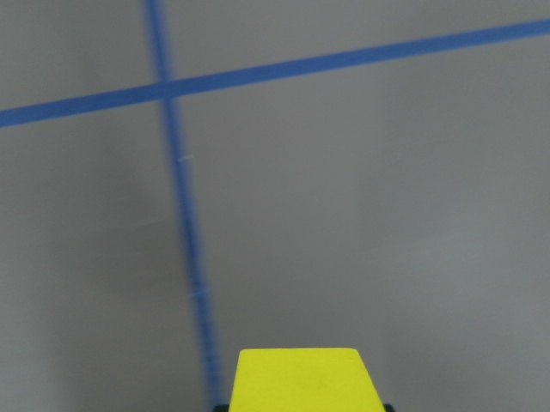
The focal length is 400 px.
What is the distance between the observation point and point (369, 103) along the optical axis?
0.282 m

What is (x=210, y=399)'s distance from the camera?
294mm

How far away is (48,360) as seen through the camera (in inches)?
10.90

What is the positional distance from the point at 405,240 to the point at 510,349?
12.7 centimetres

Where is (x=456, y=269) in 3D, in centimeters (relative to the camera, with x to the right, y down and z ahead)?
(14.0, 4.8, 30.6)

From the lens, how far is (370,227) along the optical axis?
11.55 inches

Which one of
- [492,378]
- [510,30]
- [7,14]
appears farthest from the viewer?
[492,378]

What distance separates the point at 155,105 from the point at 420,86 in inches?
7.30

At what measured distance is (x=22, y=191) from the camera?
26.1 centimetres

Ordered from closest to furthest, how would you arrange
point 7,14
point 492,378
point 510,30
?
point 7,14 < point 510,30 < point 492,378

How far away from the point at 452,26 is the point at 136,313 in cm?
30.2

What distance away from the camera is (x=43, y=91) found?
0.832 ft

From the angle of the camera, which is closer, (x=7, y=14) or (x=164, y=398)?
(x=7, y=14)

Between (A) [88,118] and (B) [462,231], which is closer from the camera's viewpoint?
(A) [88,118]

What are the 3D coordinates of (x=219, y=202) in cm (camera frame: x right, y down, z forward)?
(-3.9, -0.3, 27.8)

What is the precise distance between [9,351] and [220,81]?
0.235 meters

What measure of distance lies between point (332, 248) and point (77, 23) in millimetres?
225

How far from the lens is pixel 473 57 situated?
287mm

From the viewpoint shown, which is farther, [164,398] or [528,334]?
[528,334]

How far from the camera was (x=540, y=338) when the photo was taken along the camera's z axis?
0.318m

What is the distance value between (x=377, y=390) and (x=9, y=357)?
26.6 centimetres

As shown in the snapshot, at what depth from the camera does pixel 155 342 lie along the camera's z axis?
284 millimetres

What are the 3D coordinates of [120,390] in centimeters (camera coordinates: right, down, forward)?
(-11.1, 13.2, 28.5)
